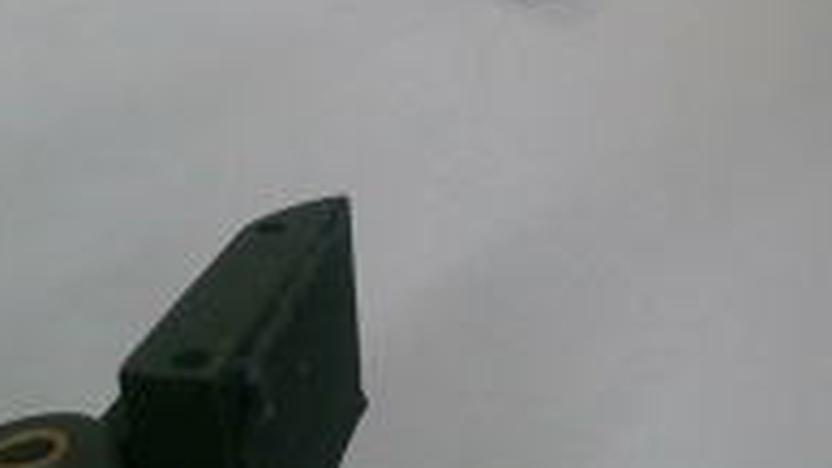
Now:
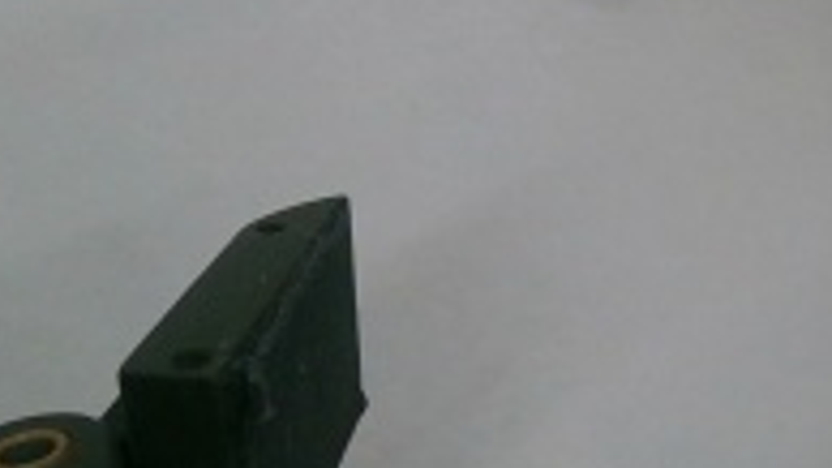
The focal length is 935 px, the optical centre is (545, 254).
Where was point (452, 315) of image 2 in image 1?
[408, 347]
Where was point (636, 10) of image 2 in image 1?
[592, 26]
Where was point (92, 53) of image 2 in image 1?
[45, 119]
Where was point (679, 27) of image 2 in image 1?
[638, 39]
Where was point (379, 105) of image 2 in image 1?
[330, 144]
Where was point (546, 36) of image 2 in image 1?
[500, 60]
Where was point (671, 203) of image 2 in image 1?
[633, 217]
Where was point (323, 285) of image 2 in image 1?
on the gripper
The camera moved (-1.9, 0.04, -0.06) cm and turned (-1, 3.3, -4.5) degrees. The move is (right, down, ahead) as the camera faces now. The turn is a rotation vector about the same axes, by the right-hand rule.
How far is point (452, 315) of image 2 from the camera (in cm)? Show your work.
In image 1: (408, 347)
Lens distortion: small
Corrected for the turn = (408, 347) rotated by (1, -3.3, 4.5) degrees = (346, 318)
Shift in x = 346 - 452 = -106 px
Pixels from centre = 346 - 545 = -199 px
Depth = (focal length * move right - pixels from centre * move ahead) / shift = (935 * (-1.9) - (-199) * (-0.06)) / (-106) = (-1776.5 - 11.94) / (-106) = -1788.44 / (-106) = 16.9 cm
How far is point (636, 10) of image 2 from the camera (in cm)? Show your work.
In image 1: (592, 26)
Lens distortion: small
Corrected for the turn = (592, 26) rotated by (1, -3.3, 4.5) degrees = (557, 11)
Shift in x = 557 - 636 = -79 px
Pixels from centre = 557 - 545 = 12 px
Depth = (focal length * move right - pixels from centre * move ahead) / shift = (935 * (-1.9) - 12 * (-0.06)) / (-79) = (-1776.5 - (-0.72)) / (-79) = -1775.78 / (-79) = 22.5 cm
